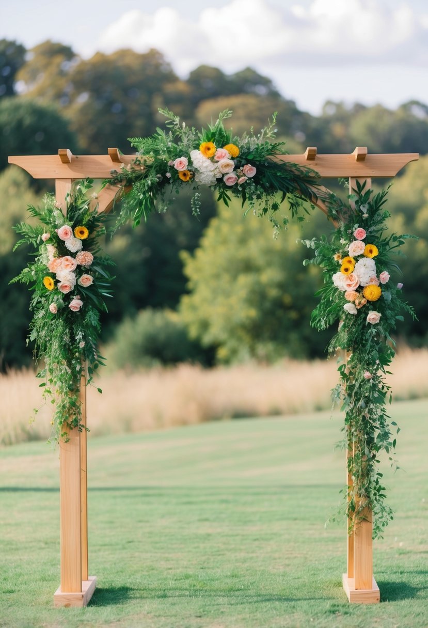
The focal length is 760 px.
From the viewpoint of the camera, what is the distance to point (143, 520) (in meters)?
6.72

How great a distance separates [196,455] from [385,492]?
3321mm

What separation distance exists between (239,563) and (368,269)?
7.74ft

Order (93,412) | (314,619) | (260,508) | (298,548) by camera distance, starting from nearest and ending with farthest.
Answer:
(314,619) < (298,548) < (260,508) < (93,412)

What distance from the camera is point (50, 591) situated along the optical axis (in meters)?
4.64

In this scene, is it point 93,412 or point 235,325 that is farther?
point 235,325

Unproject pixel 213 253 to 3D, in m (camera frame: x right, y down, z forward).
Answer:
(-0.01, -1.68, 21.09)

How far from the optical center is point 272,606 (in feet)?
14.1

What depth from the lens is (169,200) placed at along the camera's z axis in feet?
13.8

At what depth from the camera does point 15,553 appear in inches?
222

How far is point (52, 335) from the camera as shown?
4285 millimetres

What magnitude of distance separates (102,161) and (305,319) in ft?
53.1

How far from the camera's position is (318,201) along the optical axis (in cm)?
439

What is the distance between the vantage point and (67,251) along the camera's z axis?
14.2 feet

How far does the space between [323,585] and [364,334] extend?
1.60 meters

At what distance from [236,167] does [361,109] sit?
34210mm

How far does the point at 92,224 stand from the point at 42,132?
1931 centimetres

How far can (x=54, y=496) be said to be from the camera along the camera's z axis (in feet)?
25.6

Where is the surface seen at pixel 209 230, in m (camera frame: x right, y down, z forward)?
(-0.13, -2.38, 21.62)

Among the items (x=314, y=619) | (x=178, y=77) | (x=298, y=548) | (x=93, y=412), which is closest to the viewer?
(x=314, y=619)

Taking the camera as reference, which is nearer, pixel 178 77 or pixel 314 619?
pixel 314 619

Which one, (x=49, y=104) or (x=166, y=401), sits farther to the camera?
(x=49, y=104)

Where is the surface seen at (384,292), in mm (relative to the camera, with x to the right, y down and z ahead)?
(947, -119, 4234)
